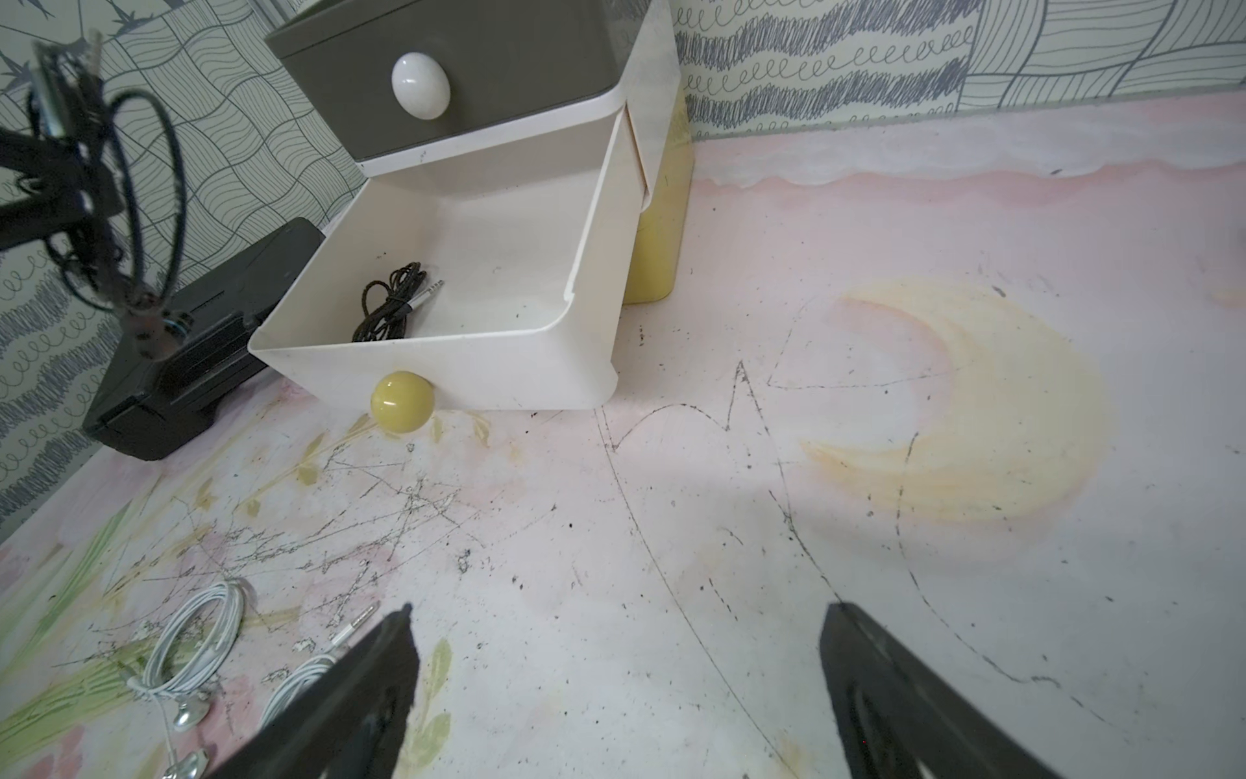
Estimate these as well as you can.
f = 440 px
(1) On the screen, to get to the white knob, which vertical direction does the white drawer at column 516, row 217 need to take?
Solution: up
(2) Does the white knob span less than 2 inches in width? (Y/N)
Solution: Y
